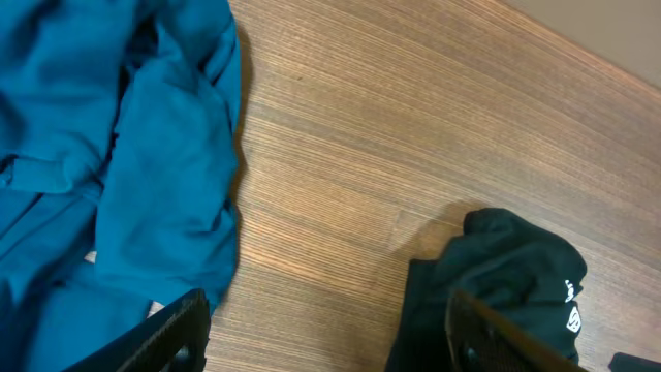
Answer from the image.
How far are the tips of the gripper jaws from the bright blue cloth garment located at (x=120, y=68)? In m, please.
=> 0.248
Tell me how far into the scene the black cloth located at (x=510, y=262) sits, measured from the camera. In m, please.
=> 0.324
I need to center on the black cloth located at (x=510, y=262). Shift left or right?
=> right
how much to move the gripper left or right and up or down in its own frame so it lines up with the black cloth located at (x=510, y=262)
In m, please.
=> right: 0.175, down: 0.137
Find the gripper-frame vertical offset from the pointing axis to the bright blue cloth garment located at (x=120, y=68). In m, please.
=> up: 0.042
